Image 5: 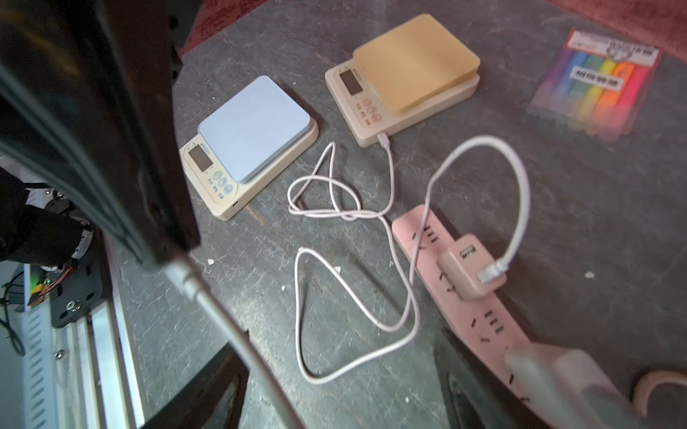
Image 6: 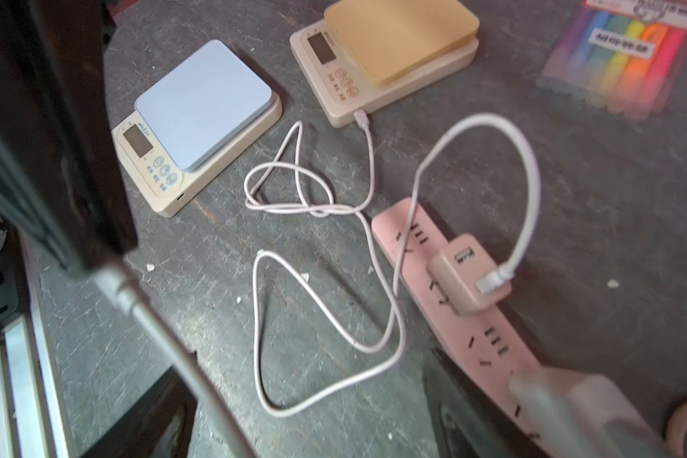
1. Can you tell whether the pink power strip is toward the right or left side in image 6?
Right
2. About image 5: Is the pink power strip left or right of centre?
Right
